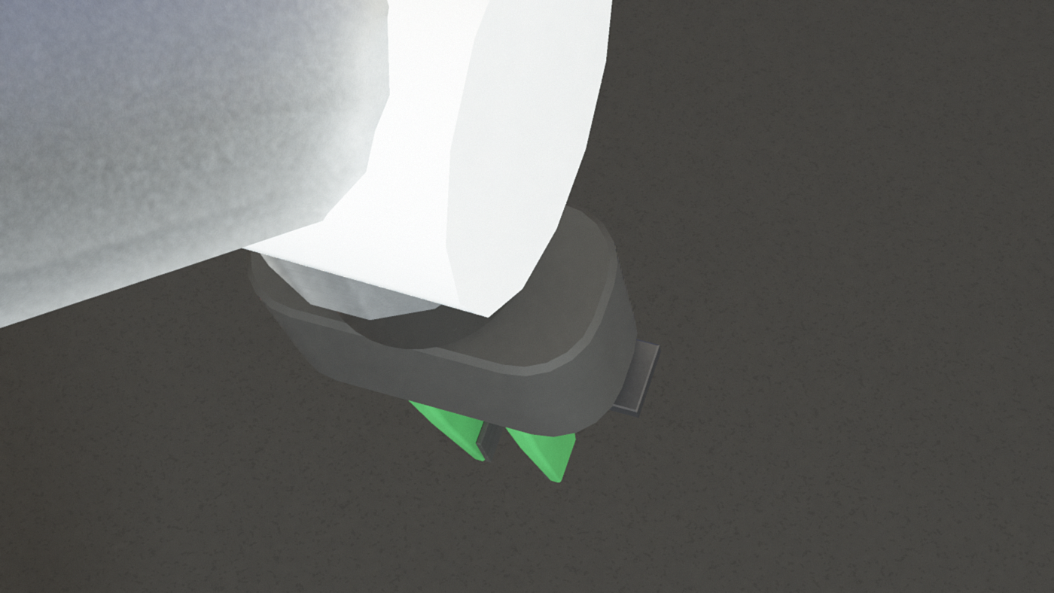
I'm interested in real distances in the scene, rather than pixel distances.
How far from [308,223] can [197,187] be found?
7.5cm

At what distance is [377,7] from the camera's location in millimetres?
334

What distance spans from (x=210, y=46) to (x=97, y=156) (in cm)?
3.7

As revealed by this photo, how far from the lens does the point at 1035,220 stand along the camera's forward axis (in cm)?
98.8

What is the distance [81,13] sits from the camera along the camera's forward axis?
23.8 centimetres

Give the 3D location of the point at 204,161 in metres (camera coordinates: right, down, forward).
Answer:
(-0.052, -0.022, 0.274)

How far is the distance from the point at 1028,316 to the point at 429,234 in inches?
25.78

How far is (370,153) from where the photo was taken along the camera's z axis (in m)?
0.345

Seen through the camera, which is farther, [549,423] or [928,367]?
[928,367]

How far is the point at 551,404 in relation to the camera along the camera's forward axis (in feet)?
1.645

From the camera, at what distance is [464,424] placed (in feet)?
2.026

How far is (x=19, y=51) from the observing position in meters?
0.223

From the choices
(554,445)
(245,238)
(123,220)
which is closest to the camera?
(123,220)

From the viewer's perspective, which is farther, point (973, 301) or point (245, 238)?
point (973, 301)

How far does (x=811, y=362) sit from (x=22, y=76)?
72.5 cm

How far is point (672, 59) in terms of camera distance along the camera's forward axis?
3.614ft

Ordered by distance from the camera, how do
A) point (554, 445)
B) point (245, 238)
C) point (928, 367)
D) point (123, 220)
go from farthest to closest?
point (928, 367), point (554, 445), point (245, 238), point (123, 220)

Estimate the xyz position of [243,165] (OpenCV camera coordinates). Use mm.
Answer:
(-48, -22, 290)

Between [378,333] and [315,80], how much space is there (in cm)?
17.7

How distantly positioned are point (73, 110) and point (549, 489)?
2.081 ft

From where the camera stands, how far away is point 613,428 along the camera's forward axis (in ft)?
2.888

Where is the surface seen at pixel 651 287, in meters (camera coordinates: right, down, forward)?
(0.070, -0.005, 0.954)

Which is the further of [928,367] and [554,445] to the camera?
[928,367]
